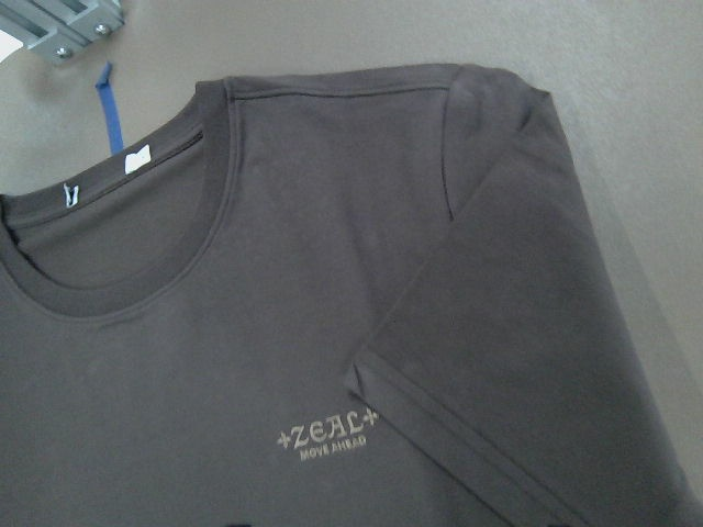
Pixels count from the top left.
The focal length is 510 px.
Which one is deeper in the image, the point at x=542, y=142 or the point at x=223, y=68? Answer in a sentence. Answer: The point at x=223, y=68 lies farther out.
What's the z-distance of the point at x=257, y=347 from the camera? A rough figure will do. Answer in a sentence. Answer: That's 11 inches.
how far away is the point at x=231, y=119 from the camera in this shot
A rough figure will do. Answer in a sentence. Answer: I'd say 11 inches.
What distance is the point at x=252, y=114 from the camera at? A rough figure will do. Answer in a sentence. Answer: It's 11 inches away.
From this vantage point, how far off is the point at x=57, y=98? A rough figure will do. Tell me briefly. Answer: About 13 inches from the camera.
